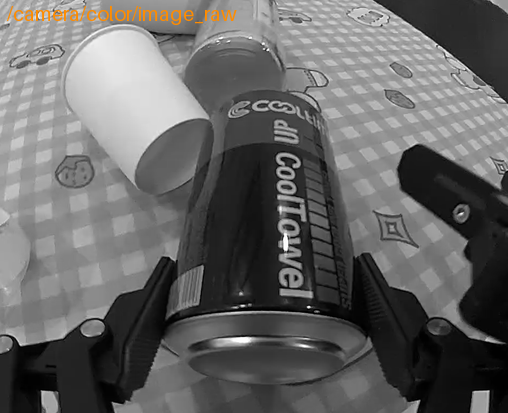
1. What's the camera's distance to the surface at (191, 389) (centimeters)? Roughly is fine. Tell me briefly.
Looks like 12 cm.
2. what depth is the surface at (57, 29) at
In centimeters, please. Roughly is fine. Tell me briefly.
Close to 31 cm.
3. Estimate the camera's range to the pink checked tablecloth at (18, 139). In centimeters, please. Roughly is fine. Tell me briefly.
20 cm.
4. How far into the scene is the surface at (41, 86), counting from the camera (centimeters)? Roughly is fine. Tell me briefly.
Maybe 24 cm.
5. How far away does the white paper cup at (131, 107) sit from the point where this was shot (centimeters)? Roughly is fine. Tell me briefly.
Somewhere near 15 cm.
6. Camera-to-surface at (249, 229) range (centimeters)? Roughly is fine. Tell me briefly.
9 cm or so.
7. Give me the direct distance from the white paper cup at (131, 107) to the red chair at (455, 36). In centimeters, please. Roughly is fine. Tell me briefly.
Roughly 65 cm.
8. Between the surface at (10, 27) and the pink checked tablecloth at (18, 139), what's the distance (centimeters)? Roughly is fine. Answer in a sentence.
I'd say 28 cm.
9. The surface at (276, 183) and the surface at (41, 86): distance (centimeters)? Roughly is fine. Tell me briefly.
Estimated: 26 cm.
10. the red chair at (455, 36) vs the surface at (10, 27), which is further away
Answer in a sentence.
The red chair at (455, 36) sits farther back.
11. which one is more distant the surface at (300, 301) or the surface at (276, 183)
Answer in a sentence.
The surface at (276, 183) lies farther out.
